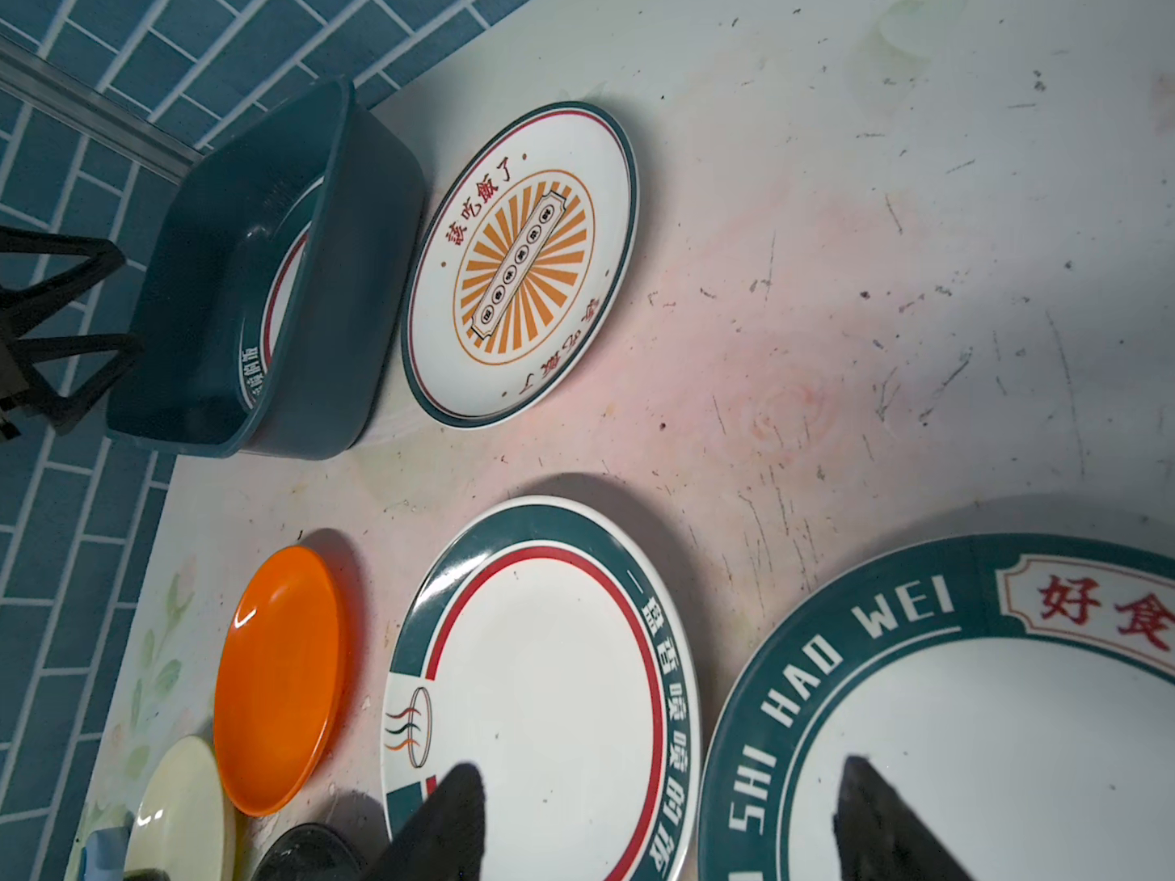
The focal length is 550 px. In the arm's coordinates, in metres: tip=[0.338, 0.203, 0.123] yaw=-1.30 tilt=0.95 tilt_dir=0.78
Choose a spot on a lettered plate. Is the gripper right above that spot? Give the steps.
Lettered plate: pixel (542, 677)
Spot straight below the gripper: (825, 731)
Gap right in the image ≈ -0.129 m
Gap up in the image ≈ 0.015 m
Image right, in the arm's axes = (cos(yaw), sin(yaw)) = (cos(-1.30), sin(-1.30)) = (0.267, -0.964)
Image up, in the arm's axes = (-sin(yaw), cos(yaw)) = (0.964, 0.267)
Move = gap right * image right + gap up * image up = -0.129 * (0.267, -0.964) + 0.015 * (0.964, 0.267) = (-0.020, 0.128) m
Goal = tip + move = (0.338, 0.203) + (-0.020, 0.128) = (0.318, 0.331) m
Distance to move = sqrt((-0.020)^2 + 0.128^2) = 0.130 m
Lined up (within 0.02 m)? 0.130 >= 0.02, so no
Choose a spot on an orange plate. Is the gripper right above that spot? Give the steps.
Orange plate: pixel (289, 637)
Spot straight below the gripper: (825, 731)
Gap right in the image ≈ -0.355 m
Gap up in the image ≈ 0.040 m
Image right, in the arm's axes = (cos(yaw), sin(yaw)) = (cos(-1.30), sin(-1.30)) = (0.267, -0.964)
Image up, in the arm's axes = (-sin(yaw), cos(yaw)) = (0.964, 0.267)
Move = gap right * image right + gap up * image up = -0.355 * (0.267, -0.964) + 0.040 * (0.964, 0.267) = (-0.056, 0.353) m
Goal = tip + move = (0.338, 0.203) + (-0.056, 0.353) = (0.282, 0.556) m
Distance to move = sqrt((-0.056)^2 + 0.353^2) = 0.357 m
Lined up (within 0.02 m)? 0.357 >= 0.02, so no
